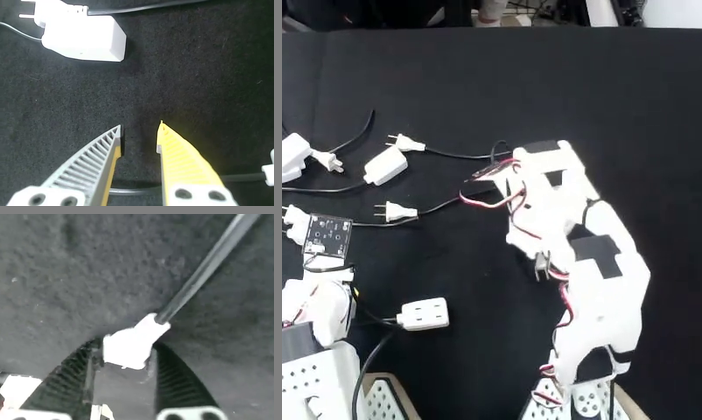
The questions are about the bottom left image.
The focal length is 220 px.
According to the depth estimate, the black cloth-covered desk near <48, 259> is 88 millimeters from the camera.
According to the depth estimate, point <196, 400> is 85 millimeters from the camera.
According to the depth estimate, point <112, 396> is 209 millimeters from the camera.
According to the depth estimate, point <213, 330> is 97 millimeters from the camera.
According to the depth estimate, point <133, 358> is 116 millimeters from the camera.
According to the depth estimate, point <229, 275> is 73 millimeters from the camera.
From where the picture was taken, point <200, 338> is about 104 millimeters away.
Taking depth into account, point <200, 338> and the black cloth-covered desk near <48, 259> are 75 millimeters apart.
